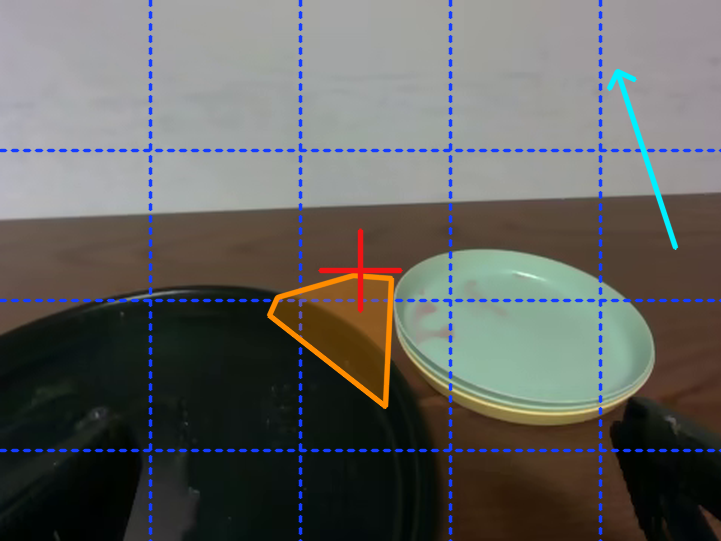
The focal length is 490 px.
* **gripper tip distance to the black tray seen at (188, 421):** 0.26 m.
